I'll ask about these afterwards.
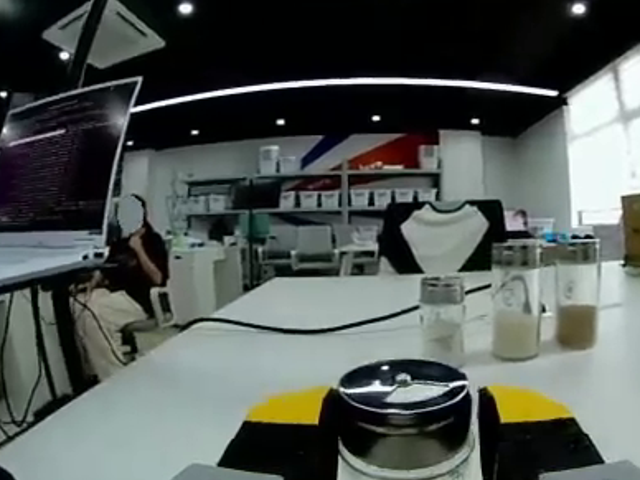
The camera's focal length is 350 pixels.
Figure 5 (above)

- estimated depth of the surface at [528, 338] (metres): 0.29
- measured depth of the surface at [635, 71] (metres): 1.95
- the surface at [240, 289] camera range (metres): 4.19
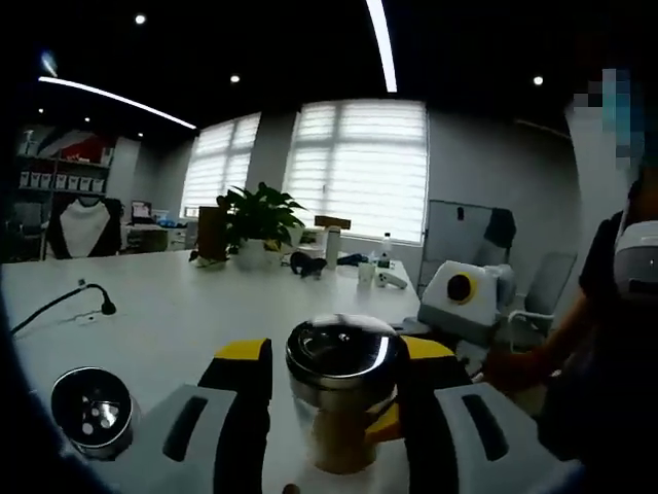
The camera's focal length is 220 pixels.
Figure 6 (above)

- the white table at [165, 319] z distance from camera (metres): 0.30
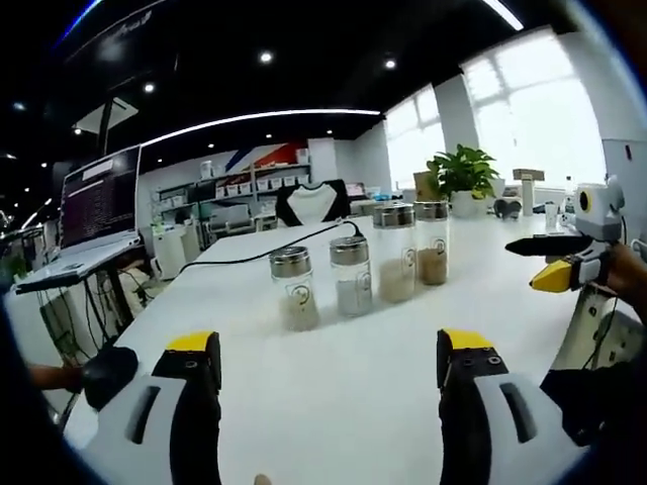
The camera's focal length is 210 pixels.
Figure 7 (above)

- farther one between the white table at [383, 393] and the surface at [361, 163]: surface at [361, 163]
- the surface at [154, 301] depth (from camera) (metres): 0.30
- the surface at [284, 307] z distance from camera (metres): 0.22
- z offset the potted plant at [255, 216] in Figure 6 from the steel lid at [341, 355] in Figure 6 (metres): 0.74
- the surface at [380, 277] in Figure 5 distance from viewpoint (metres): 1.04
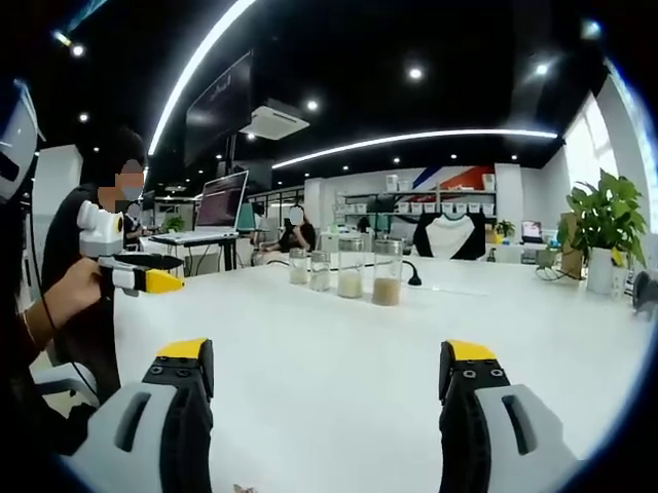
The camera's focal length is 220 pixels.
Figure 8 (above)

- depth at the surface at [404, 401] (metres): 0.15
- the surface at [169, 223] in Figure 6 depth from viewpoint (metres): 2.65
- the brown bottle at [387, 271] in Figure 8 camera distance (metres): 0.39
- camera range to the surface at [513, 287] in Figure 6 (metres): 0.14
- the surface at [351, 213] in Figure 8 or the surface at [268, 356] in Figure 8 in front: surface at [268, 356] in Figure 8
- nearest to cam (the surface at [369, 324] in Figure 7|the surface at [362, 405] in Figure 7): surface at [362, 405] in Figure 7
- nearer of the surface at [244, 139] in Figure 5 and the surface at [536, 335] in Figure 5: surface at [536, 335] in Figure 5
